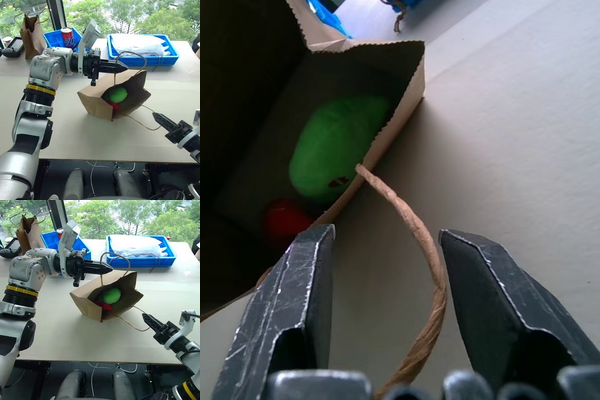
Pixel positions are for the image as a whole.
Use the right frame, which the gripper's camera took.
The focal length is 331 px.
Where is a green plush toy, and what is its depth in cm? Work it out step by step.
Pixel: (334, 153)
Opposite edges: (305, 196), (360, 95)
Size in pixels = sqrt((360 - 305)^2 + (196 - 95)^2) = 115 px
Real size ≈ 8.5 cm
Depth = focal length * real size / size in pixels = 331 * 8.5 / 115 = 24.5 cm
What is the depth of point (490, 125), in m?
0.192
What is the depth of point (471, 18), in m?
0.256
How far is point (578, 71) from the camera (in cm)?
16.4
